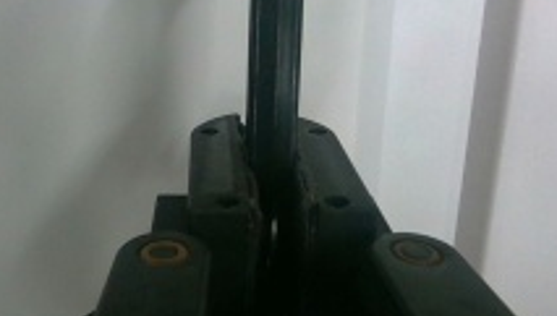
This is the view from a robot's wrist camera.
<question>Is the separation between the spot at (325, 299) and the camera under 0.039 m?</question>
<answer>no</answer>
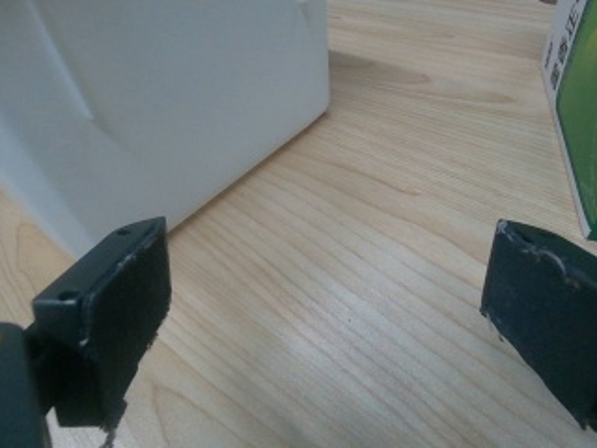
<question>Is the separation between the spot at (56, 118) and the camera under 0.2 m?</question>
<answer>yes</answer>
